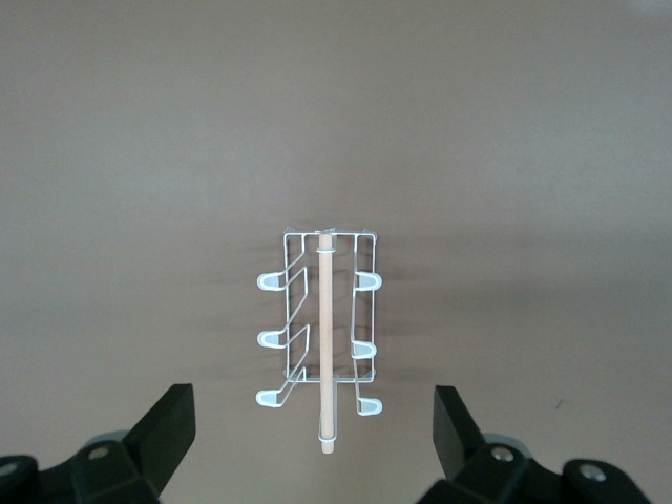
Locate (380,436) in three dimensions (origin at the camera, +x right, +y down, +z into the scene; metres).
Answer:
(0.066, 0.286, 0.646)

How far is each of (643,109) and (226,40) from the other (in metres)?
0.598

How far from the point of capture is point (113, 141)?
58.5cm

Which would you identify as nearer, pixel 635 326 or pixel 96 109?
pixel 96 109

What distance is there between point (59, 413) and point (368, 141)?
0.644 m

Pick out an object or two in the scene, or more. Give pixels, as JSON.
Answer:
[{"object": "holder", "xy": [320, 336]}]

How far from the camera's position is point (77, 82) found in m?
0.574

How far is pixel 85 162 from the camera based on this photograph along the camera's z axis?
1.934 feet

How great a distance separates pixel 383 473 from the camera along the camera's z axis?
65.5cm

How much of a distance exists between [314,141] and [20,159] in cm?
43.0

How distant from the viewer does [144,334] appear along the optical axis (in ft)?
2.050

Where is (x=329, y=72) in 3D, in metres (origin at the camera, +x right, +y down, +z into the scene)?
(-0.014, -0.258, 0.570)

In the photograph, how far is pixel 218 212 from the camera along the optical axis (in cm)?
59.8

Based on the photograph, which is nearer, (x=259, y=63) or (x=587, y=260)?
(x=259, y=63)

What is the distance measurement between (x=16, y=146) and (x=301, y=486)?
677 mm

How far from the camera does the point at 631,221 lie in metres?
0.597

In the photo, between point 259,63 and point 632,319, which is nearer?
point 259,63

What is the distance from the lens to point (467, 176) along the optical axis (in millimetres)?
589
